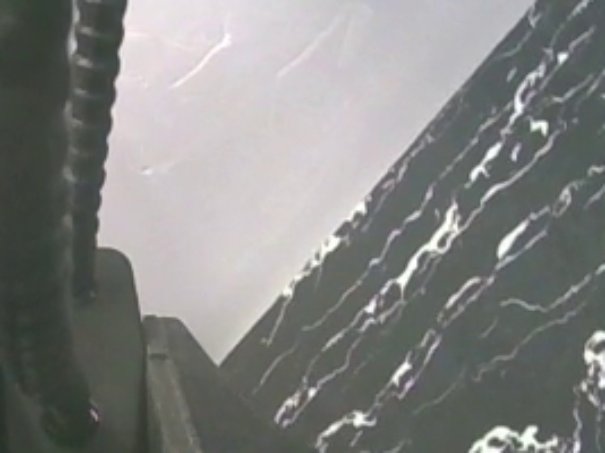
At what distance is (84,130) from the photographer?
0.116 m

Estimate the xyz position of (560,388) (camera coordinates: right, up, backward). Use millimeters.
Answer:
(123, -80, -523)

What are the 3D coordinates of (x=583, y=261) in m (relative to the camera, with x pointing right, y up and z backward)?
(0.141, -0.018, -0.552)

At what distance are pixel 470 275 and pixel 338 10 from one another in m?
0.234

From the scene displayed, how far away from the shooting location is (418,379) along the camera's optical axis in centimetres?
60.2

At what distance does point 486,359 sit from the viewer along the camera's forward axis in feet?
1.870

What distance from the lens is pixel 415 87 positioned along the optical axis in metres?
0.781

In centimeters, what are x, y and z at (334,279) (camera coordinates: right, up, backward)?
(1.9, -3.7, -71.7)

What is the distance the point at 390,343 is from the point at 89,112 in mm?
532

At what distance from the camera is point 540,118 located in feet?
2.092

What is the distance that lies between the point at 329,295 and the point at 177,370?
1.962 ft

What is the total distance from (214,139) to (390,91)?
0.457 ft

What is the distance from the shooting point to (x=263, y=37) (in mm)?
728

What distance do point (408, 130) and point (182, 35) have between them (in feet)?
0.619

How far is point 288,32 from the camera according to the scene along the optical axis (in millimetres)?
732

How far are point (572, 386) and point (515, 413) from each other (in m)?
0.033

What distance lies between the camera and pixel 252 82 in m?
0.743

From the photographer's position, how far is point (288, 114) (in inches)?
30.08

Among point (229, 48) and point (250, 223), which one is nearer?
point (229, 48)
